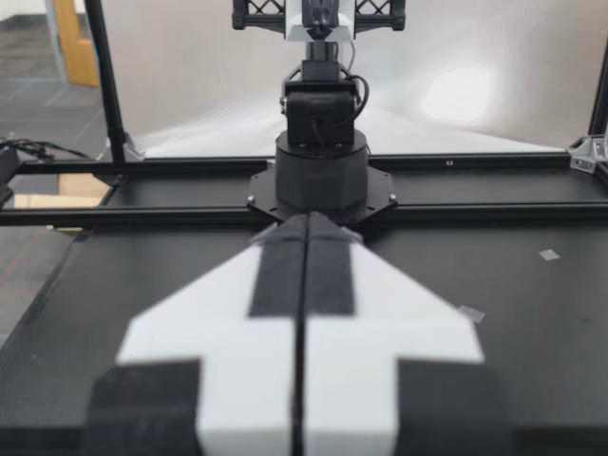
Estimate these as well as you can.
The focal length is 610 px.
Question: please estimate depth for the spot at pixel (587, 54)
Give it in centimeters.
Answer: About 96.5 centimeters from the camera.

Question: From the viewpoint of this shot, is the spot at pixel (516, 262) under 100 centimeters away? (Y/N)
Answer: Y

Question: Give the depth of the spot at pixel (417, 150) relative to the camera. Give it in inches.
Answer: Estimated at 39.8 inches.

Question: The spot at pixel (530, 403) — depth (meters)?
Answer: Looks like 0.518 meters.

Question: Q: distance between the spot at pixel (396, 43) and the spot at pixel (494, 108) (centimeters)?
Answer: 20.2 centimeters

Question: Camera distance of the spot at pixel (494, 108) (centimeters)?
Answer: It's roughly 103.2 centimeters from the lens.

